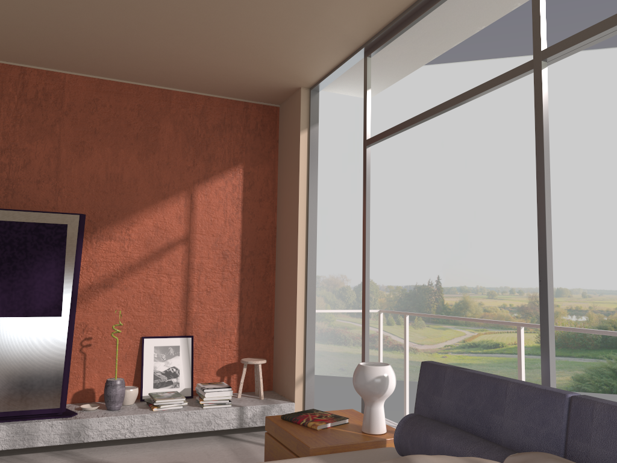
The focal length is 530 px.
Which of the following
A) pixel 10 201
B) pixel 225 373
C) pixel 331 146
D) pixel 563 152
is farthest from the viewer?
pixel 331 146

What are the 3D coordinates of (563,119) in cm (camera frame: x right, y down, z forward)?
(966, -426, 2024)

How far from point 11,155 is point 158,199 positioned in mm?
1253

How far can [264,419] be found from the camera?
461 cm

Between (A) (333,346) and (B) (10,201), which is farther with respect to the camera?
(A) (333,346)

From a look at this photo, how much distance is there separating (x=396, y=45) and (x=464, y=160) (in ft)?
58.7

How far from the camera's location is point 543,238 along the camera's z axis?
2439 millimetres

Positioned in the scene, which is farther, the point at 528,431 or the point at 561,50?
the point at 561,50

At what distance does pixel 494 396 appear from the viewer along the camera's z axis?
2079 millimetres

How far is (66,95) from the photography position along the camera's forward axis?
4732 millimetres

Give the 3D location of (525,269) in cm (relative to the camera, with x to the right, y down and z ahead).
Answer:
(816, 144, 2008)

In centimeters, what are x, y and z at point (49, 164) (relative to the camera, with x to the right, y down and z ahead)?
(-225, -58, 463)

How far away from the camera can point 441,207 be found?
21.2m

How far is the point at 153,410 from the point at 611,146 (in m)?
20.3

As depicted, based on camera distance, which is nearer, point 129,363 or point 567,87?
point 129,363

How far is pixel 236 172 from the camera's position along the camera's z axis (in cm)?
530

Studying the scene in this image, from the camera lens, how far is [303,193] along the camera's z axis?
4937 millimetres

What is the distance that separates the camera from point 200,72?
4.72 m

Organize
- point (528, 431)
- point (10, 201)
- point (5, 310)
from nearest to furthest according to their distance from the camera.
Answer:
point (528, 431) → point (5, 310) → point (10, 201)

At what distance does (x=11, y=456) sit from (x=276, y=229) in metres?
2.92

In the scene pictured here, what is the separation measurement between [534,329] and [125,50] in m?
19.0

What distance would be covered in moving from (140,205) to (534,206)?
18351 mm

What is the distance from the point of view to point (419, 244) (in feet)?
69.7
